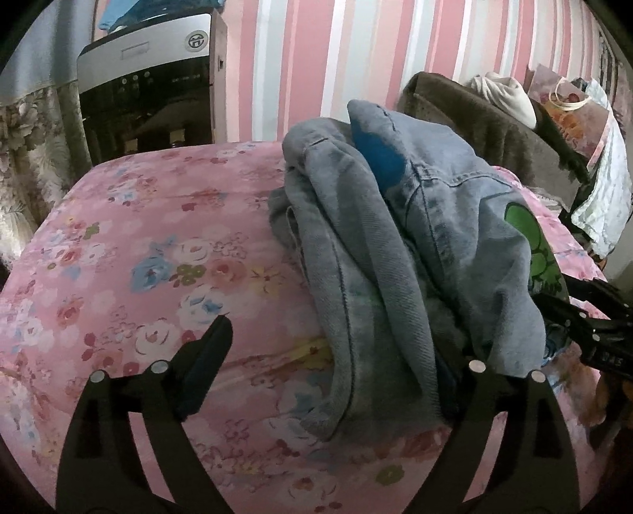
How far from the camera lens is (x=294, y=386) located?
123mm

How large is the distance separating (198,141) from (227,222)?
418mm

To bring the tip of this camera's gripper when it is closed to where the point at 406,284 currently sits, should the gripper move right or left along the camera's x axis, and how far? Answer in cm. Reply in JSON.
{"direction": "right", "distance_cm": 3.6}

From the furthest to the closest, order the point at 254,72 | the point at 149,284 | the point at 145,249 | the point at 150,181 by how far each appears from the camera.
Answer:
the point at 254,72 → the point at 150,181 → the point at 145,249 → the point at 149,284

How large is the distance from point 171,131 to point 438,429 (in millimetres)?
695

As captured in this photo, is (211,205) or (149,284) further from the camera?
(211,205)

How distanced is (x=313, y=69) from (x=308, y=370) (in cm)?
85.9

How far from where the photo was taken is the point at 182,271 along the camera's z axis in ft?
0.572

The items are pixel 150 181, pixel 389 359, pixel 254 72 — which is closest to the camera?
pixel 389 359

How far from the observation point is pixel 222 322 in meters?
0.092

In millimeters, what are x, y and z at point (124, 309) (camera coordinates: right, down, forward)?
(-147, 43, 140)

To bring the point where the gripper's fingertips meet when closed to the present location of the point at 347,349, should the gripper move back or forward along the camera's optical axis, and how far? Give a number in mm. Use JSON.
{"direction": "back", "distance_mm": 43}

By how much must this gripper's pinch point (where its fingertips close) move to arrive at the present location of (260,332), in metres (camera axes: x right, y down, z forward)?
(-0.036, 0.015, 0.016)

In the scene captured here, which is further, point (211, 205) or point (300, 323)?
point (211, 205)

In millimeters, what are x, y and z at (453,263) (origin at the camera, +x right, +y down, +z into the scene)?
(74, 6, 118)

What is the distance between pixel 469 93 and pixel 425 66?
28.5 centimetres

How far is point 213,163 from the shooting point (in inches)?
12.55

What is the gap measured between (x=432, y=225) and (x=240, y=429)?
0.511 feet

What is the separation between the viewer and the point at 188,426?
0.313 ft

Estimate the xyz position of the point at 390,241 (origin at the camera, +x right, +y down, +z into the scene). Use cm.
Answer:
(3.2, -0.5, 10.2)

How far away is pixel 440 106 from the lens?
590 mm

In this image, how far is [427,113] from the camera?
67.1cm

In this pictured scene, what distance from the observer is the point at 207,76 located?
1.215 feet

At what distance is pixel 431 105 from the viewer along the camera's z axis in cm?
62.1

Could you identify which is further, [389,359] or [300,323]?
[300,323]

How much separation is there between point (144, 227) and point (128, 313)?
10.6cm

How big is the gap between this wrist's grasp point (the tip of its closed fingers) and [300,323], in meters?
0.028
